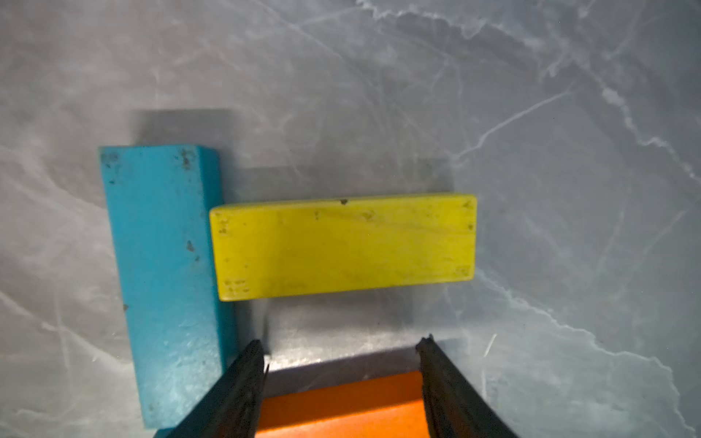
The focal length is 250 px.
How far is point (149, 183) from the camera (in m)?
0.075
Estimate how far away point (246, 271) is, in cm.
8.2
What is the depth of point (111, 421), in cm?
10.1
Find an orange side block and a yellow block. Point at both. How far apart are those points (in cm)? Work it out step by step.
Orange side block: pixel (378, 406), depth: about 9.7 cm
Yellow block: pixel (329, 245), depth: about 8.3 cm
Gap across the image: about 6.4 cm
Depth gap = 9.7 - 8.3 = 1.4 cm
Distance = sqrt(gap across the image^2 + depth gap^2) = sqrt(6.4^2 + 1.4^2) = 6.6 cm
